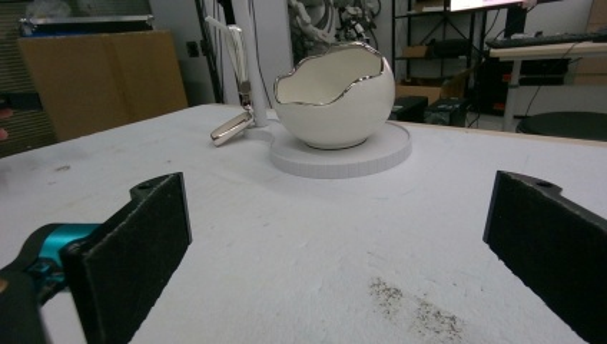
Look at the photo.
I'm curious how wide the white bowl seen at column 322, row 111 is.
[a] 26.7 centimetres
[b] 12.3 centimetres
[b] 12.3 centimetres
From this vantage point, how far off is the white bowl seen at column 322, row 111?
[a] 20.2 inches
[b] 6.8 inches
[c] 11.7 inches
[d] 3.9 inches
[c] 11.7 inches
